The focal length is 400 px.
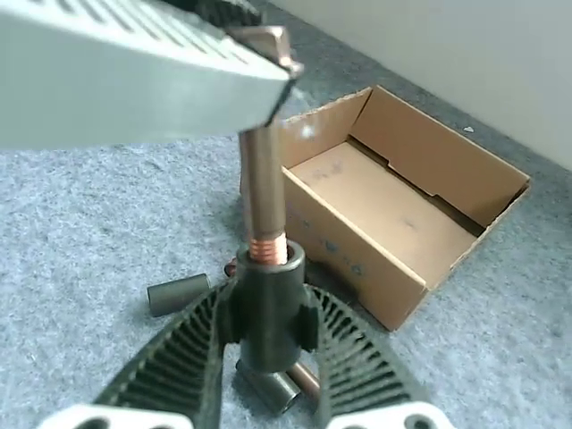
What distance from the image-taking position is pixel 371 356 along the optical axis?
93 millimetres

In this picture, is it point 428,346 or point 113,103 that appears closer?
point 113,103

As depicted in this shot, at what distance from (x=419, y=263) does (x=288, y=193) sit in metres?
0.11

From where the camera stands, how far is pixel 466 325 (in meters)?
0.26

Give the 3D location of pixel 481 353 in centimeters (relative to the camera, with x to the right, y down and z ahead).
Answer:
(11.5, 8.6, 25.2)

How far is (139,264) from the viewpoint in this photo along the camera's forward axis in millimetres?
253

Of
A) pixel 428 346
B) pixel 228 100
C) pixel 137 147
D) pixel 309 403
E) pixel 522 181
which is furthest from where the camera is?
pixel 137 147

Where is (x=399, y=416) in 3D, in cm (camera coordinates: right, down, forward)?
(1.9, 3.6, 7.2)

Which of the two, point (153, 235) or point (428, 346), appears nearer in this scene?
point (428, 346)

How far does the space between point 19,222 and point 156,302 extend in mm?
115

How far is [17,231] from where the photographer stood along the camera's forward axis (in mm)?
255

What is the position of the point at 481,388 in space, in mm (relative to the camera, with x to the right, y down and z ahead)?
(108, 101, 236)

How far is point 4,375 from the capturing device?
0.20 meters

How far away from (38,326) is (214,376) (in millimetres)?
177

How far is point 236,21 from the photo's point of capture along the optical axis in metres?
0.09

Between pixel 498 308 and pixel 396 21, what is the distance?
352mm

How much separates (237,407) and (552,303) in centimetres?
23.3

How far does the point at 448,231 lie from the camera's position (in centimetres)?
32.0

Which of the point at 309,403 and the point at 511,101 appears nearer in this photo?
the point at 309,403

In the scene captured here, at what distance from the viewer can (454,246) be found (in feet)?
1.02

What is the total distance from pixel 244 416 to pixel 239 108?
0.18 metres

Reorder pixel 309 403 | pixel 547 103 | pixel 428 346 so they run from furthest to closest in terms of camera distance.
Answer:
pixel 547 103 → pixel 428 346 → pixel 309 403

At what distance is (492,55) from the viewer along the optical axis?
42.0 cm
